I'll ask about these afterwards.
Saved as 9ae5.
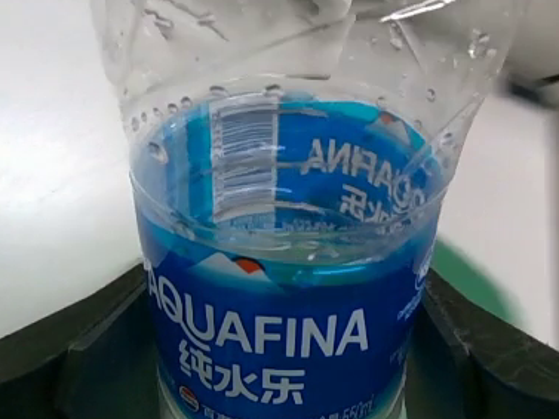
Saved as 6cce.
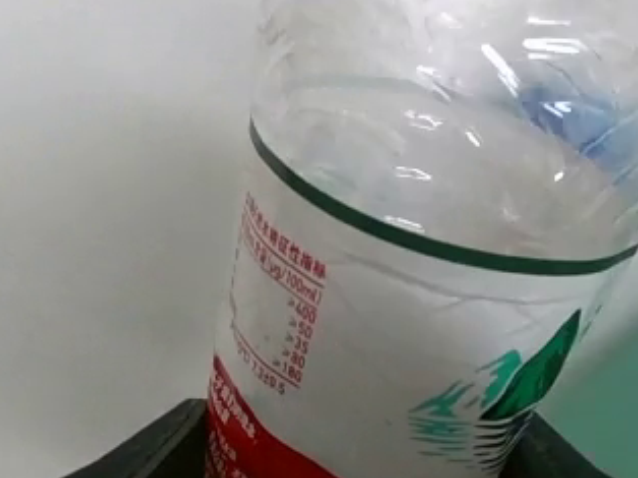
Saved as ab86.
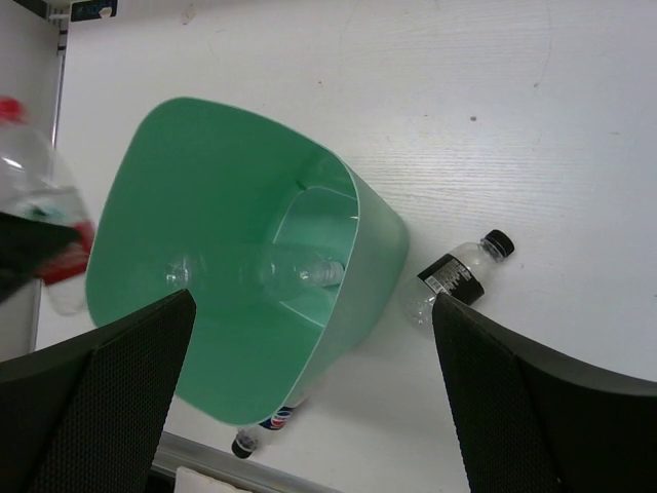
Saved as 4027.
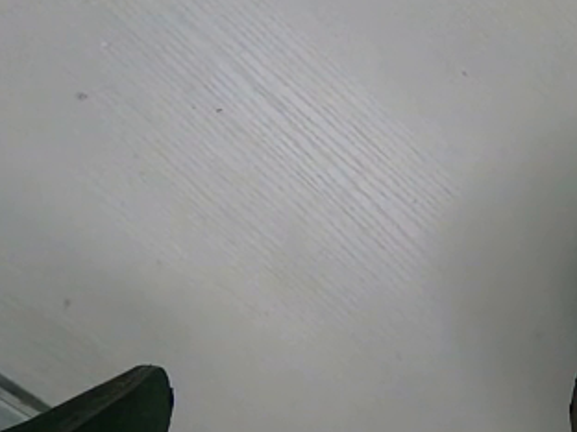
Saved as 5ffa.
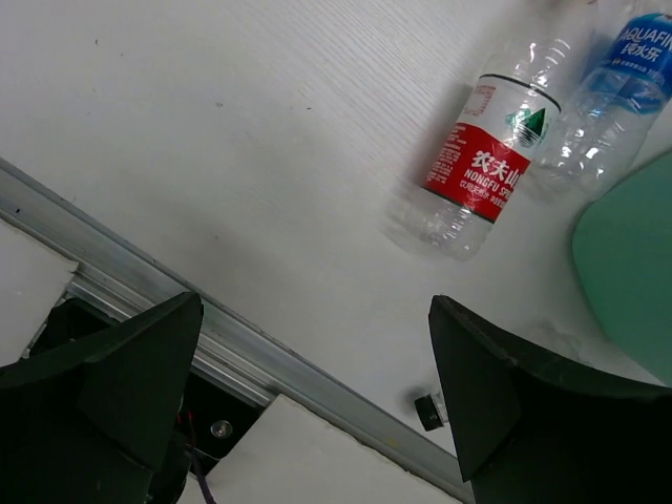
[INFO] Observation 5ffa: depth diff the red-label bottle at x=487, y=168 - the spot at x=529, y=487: 205 mm
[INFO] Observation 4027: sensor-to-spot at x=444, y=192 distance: 437 mm
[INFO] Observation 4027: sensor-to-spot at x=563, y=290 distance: 455 mm
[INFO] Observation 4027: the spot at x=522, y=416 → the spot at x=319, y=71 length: 249 mm
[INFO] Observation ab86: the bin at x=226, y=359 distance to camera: 359 mm
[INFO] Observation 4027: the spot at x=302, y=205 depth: 415 mm
